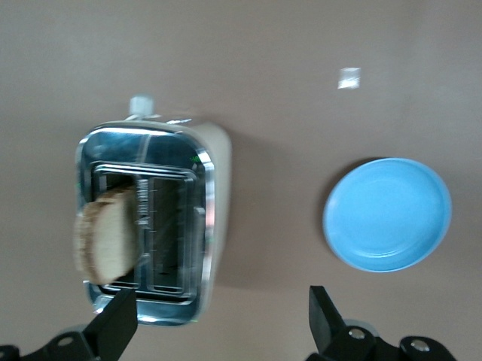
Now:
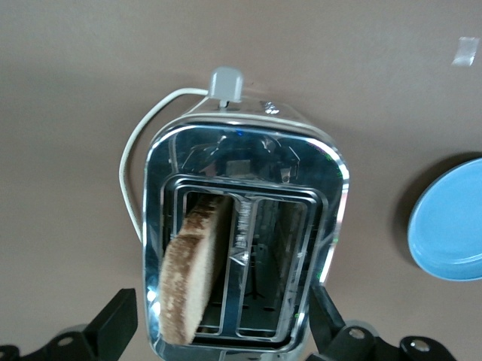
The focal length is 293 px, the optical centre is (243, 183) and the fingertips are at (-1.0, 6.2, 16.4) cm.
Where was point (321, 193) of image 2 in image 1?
[192, 173]
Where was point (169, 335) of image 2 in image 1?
[85, 270]
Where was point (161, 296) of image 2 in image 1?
[78, 239]
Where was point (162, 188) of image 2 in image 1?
[88, 171]
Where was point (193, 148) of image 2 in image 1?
[105, 143]
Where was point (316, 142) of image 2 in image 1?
[182, 137]
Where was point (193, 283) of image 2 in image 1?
[102, 232]
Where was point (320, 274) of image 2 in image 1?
[204, 236]
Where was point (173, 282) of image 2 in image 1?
[85, 228]
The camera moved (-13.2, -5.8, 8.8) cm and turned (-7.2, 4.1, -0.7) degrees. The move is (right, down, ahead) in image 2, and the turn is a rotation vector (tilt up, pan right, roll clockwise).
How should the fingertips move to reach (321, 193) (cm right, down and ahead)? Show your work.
Same point in image 1: (192, 173)
Lens distortion: small
Corrected for the turn = (192, 173) rotated by (7.2, -4.1, 0.7) degrees = (170, 135)
Disparity in x = 170 - 321 = -151 px
Pixels from centre = 170 - 243 = -73 px
Depth = (focal length * move right - pixels from centre * move ahead) / disparity = (293 * (-13.2) - (-73) * 8.8) / (-151) = (-3867.6 - (-642.4)) / (-151) = -3225.2 / (-151) = 21.4 cm
Right of the camera = (x - centre x) * depth / focal length = (321 - 243) * 21.4 / 293 = 5.7 cm
Down from the camera = (y - centre y) * depth / focal length = (193 - 183) * 21.4 / 293 = 0.7 cm
Offset = (right, down, depth) - fingertips = (5.7, 0.7, 21.4) - (-1.0, 6.2, 16.4) = (6.7, -5.5, 5.0) cm
Between the fingers? no
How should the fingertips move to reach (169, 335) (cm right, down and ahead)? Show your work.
Same point in image 1: (85, 270)
Lens distortion: small
Corrected for the turn = (85, 270) rotated by (7.2, -4.1, 0.7) degrees = (61, 232)
Disparity in x = 61 - 169 = -108 px
Pixels from centre = 61 - 243 = -182 px
Depth = (focal length * move right - pixels from centre * move ahead) / disparity = (293 * (-13.2) - (-182) * 8.8) / (-108) = (-3867.6 - (-1601.6)) / (-108) = -2266 / (-108) = 21.0 cm
Right of the camera = (x - centre x) * depth / focal length = (169 - 243) * 21.0 / 293 = -5.3 cm
Down from the camera = (y - centre y) * depth / focal length = (335 - 183) * 21.0 / 293 = 10.9 cm
Offset = (right, down, depth) - fingertips = (-5.3, 10.9, 21.0) - (-1.0, 6.2, 16.4) = (-4.3, 4.7, 4.6) cm
Between the fingers? no
